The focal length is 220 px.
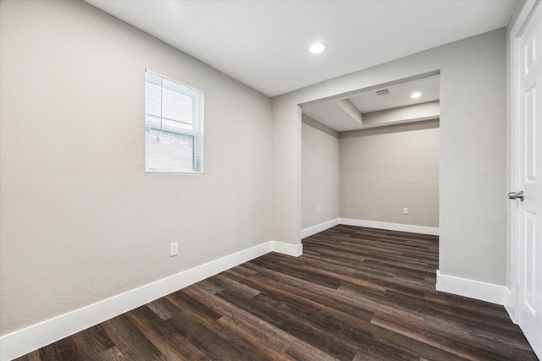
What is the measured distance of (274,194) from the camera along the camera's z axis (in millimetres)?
3535

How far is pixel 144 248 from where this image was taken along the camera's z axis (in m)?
2.02

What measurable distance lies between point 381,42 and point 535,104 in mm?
1297

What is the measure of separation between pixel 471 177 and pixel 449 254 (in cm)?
77

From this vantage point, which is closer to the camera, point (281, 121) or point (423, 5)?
point (423, 5)

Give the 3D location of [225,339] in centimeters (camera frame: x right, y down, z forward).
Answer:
(-32, 111, 154)

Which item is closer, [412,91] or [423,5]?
[423,5]

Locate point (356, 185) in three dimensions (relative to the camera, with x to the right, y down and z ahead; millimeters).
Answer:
(2149, 127, 5527)

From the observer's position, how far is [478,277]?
2039mm

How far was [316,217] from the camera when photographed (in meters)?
4.82

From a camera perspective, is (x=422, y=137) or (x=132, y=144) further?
(x=422, y=137)

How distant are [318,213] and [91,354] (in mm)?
4131

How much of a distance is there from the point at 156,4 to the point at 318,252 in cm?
346

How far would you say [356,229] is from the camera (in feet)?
16.8

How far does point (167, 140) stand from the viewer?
2.22 metres

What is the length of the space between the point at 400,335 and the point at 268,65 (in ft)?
9.30

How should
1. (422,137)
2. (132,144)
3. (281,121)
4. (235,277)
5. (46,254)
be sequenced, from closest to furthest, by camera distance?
(46,254), (132,144), (235,277), (281,121), (422,137)

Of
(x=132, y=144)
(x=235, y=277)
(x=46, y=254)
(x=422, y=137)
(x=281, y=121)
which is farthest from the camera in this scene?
(x=422, y=137)

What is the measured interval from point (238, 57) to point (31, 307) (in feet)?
8.88

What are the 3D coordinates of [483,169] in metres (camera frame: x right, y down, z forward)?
(1.95, -0.10, 2.02)

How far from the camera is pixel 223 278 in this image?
2535mm

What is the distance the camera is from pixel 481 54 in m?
2.04

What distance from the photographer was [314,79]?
2.95m
